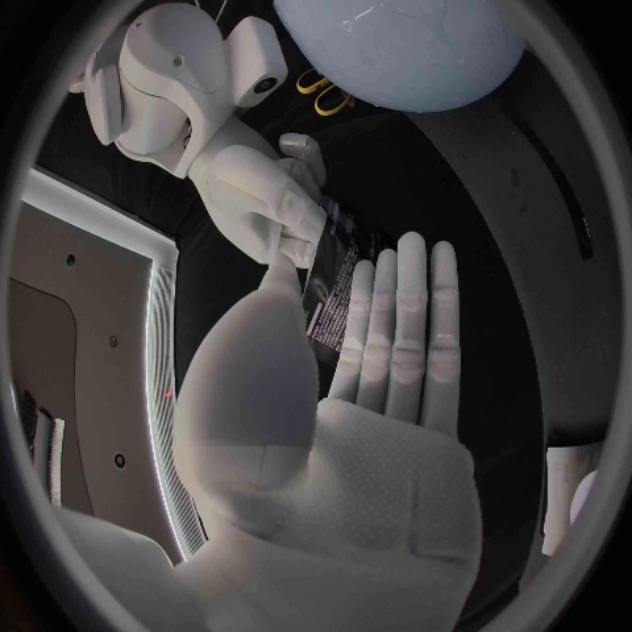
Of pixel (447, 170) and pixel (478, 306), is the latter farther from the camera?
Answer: no
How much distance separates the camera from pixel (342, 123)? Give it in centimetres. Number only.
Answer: 64.1
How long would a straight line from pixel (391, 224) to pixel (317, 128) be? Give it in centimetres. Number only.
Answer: 58.3
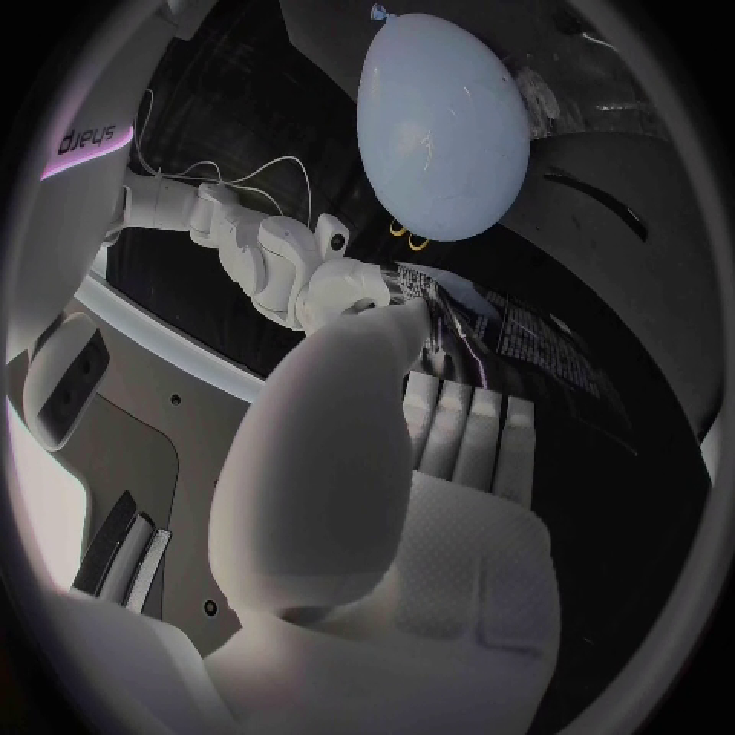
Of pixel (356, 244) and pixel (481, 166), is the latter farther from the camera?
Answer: no
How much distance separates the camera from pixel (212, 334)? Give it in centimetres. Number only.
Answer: 131.7
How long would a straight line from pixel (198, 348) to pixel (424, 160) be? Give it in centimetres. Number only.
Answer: 181.3
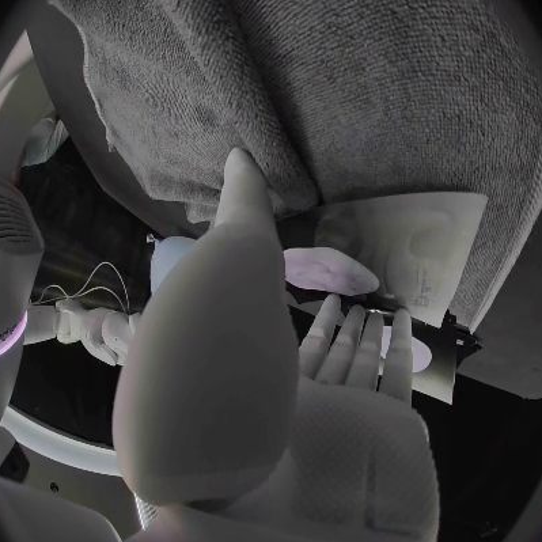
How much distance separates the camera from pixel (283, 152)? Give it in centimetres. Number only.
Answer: 7.7
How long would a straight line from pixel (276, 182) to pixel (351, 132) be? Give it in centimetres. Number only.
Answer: 4.1
